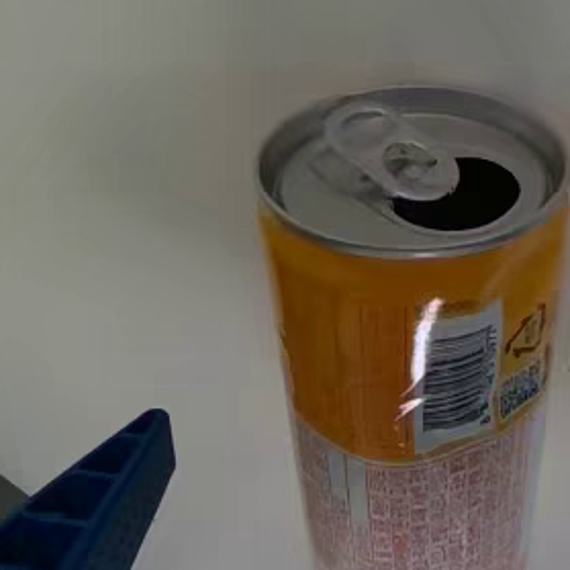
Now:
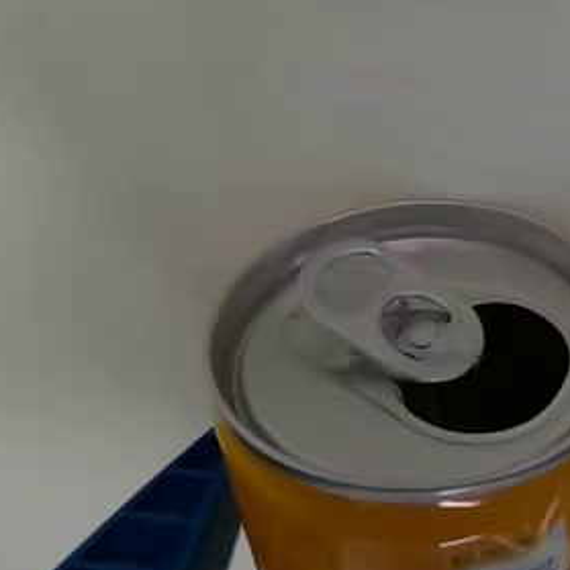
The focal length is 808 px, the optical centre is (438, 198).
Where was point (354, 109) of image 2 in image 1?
[379, 7]
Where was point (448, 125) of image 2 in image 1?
[449, 23]
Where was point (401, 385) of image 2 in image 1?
[394, 201]
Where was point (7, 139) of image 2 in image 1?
[109, 23]
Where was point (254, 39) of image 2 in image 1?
out of view
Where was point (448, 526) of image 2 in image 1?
[414, 285]
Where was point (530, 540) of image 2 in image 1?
[474, 309]
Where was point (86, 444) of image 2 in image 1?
[148, 290]
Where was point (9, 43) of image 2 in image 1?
out of view
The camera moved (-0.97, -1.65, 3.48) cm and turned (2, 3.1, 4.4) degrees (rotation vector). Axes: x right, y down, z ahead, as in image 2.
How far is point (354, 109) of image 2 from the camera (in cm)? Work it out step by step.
Match in image 1: (379, 7)
Lens distortion: small
Corrected for the turn = (379, 7) rotated by (-2, -3.1, -4.4) degrees = (322, 42)
Shift in y = 42 - 109 = -67 px
Pixels from centre = 42 - 198 = -156 px
Depth = (focal length * move down - pixels from centre * move ahead) / shift = (808 * (-1.65) - (-156) * 3.48) / (-67) = (-1333.2 - (-542.88)) / (-67) = -790.32 / (-67) = 11.8 cm
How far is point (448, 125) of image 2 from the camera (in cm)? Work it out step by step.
Match in image 1: (449, 23)
Lens distortion: small
Corrected for the turn = (449, 23) rotated by (-2, -3.1, -4.4) degrees = (393, 53)
Shift in y = 53 - 125 = -72 px
Pixels from centre = 53 - 198 = -145 px
Depth = (focal length * move down - pixels from centre * move ahead) / shift = (808 * (-1.65) - (-145) * 3.48) / (-72) = (-1333.2 - (-504.6)) / (-72) = -828.6 / (-72) = 11.5 cm
